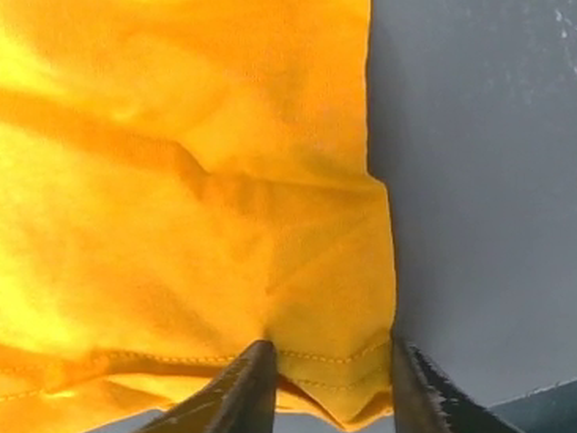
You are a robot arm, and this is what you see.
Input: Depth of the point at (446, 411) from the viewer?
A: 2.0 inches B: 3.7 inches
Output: B
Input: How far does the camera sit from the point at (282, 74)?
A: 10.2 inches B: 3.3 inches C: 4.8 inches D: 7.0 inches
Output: C
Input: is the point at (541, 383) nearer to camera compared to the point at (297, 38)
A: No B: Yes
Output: A
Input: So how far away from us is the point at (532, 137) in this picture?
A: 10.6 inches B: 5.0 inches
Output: B
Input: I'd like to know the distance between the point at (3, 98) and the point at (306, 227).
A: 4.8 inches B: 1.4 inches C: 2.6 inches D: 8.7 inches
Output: C
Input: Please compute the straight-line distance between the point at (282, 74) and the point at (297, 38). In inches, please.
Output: 0.3 inches
